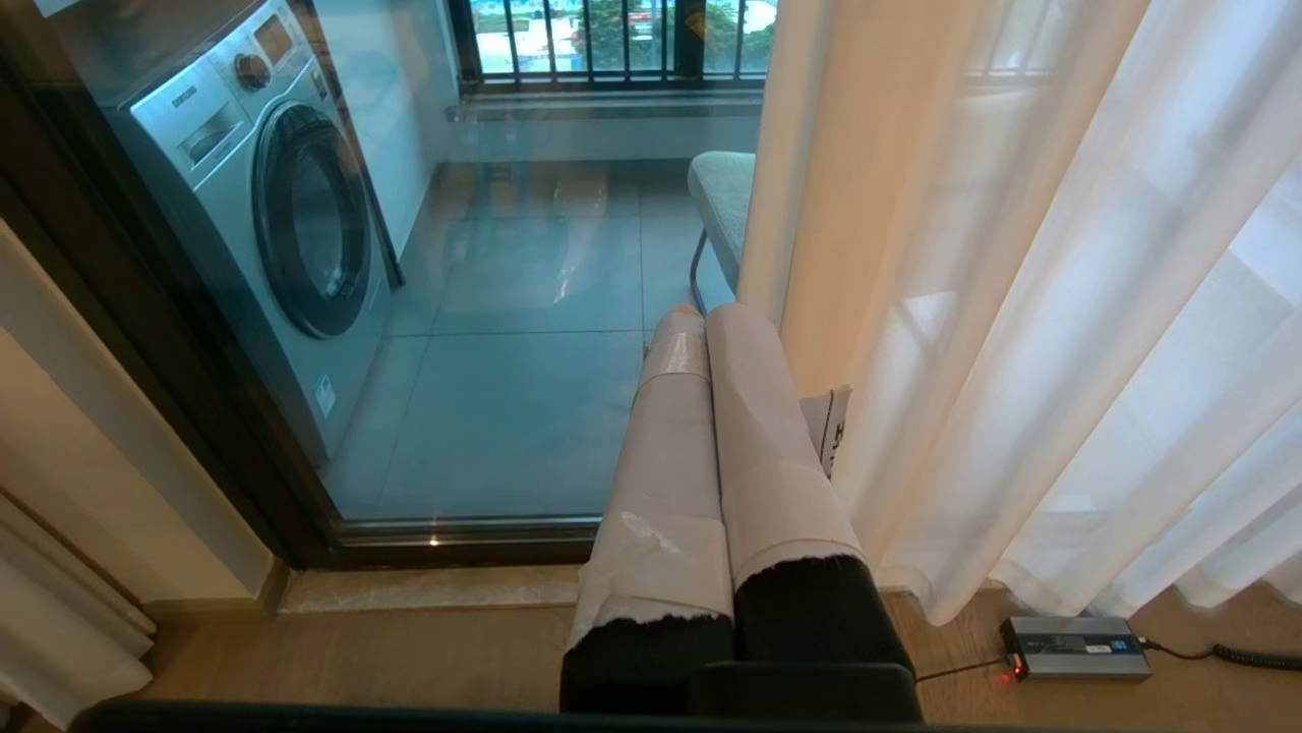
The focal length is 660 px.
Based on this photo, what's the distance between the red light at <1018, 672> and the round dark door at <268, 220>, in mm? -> About 1396 millimeters apart.
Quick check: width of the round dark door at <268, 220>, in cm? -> Around 13.9 centimeters across.
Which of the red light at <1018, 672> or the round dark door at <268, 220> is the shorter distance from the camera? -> The round dark door, by the look of it.
